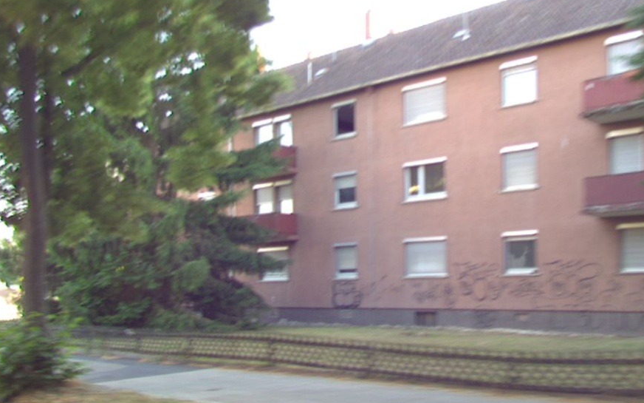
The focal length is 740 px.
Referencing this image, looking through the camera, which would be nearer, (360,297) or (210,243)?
(210,243)

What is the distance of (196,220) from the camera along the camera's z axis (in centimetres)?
2567

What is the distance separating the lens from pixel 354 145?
2938 cm

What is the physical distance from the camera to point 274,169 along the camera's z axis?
2851cm

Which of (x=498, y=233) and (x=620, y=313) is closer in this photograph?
(x=620, y=313)

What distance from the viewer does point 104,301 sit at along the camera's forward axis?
86.4ft

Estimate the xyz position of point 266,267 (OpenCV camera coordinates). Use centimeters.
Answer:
(-187, 219, 2507)

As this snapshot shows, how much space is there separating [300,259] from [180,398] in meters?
20.5

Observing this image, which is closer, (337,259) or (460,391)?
(460,391)

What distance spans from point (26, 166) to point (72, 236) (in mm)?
2760

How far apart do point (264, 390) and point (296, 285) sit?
789 inches

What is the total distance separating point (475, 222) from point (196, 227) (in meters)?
9.67

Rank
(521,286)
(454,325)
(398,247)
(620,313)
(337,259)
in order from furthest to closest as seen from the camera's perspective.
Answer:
(337,259)
(398,247)
(454,325)
(521,286)
(620,313)

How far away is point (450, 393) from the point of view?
998cm

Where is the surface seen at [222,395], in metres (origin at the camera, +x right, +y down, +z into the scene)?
(-1.44, 2.74, 10.59)

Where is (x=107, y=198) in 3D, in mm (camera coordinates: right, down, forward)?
(-3637, -32, 12820)

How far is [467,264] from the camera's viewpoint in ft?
82.9

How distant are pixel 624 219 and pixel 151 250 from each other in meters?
16.1

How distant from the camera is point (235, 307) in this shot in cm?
2476

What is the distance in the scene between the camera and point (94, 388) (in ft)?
37.2

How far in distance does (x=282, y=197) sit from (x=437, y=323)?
9.51 meters

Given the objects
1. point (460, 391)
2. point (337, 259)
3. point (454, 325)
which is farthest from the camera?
point (337, 259)

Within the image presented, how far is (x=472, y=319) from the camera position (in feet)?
81.9
